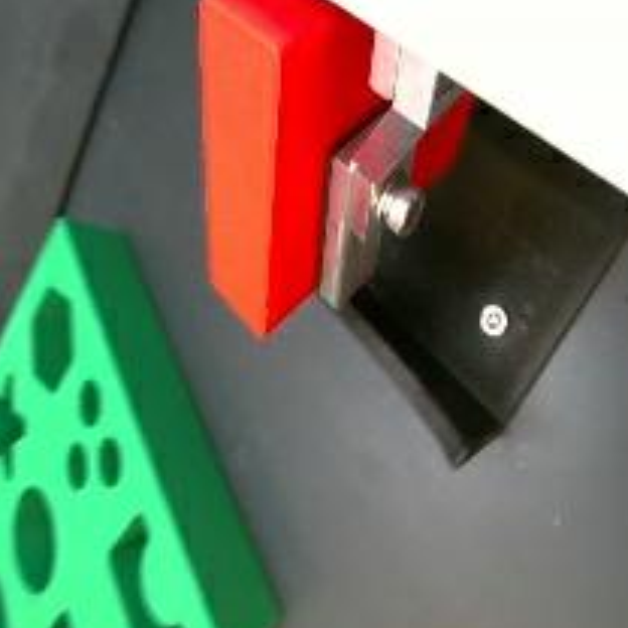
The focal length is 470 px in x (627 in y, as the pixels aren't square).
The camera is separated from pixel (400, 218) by 116 mm.
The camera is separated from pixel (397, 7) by 80 mm.
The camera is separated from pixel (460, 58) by 76 mm.
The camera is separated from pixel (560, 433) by 199 mm.
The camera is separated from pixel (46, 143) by 354 mm.
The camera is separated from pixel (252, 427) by 274 mm.
